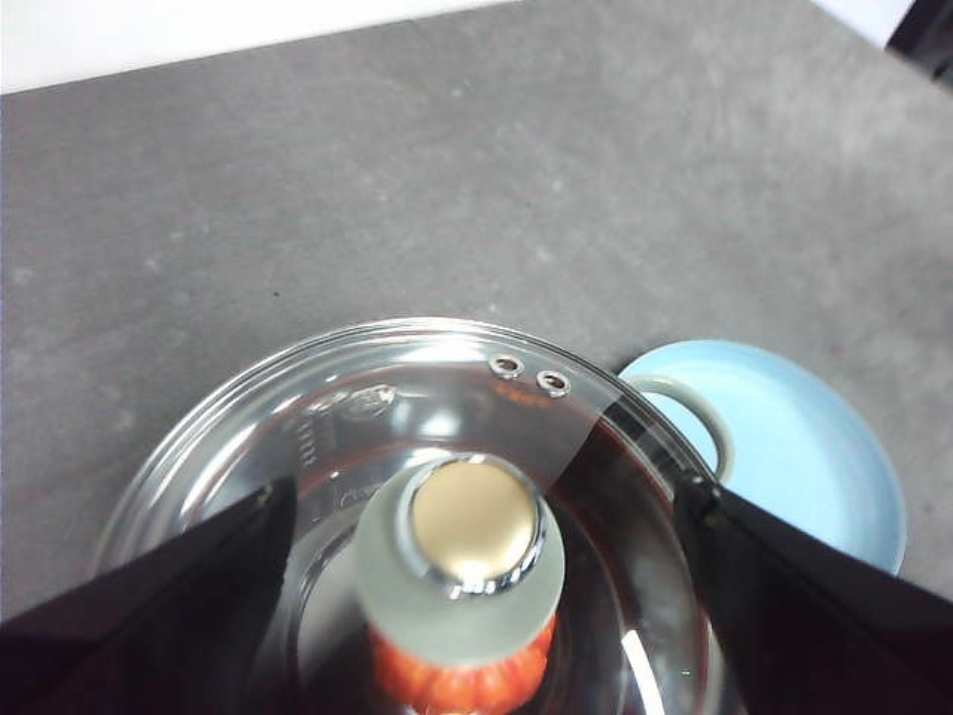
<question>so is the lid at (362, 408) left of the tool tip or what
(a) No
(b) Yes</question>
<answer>b</answer>
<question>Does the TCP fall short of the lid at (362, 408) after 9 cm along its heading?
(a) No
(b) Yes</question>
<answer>b</answer>
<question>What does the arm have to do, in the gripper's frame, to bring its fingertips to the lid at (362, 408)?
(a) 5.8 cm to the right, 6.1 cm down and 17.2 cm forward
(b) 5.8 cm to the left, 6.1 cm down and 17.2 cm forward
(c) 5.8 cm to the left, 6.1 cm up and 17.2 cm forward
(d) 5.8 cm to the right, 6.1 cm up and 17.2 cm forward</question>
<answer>b</answer>
